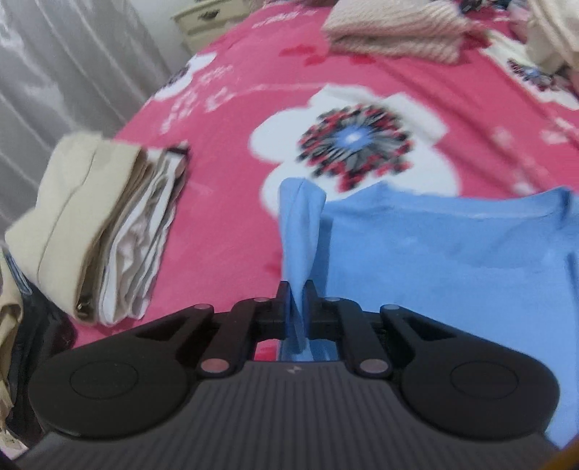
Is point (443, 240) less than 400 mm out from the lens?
Yes
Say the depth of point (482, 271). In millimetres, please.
185 mm
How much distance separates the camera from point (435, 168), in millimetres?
246 mm
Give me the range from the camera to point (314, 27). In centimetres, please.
53.2 cm
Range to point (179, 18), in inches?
44.5 in
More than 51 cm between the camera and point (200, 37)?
Yes
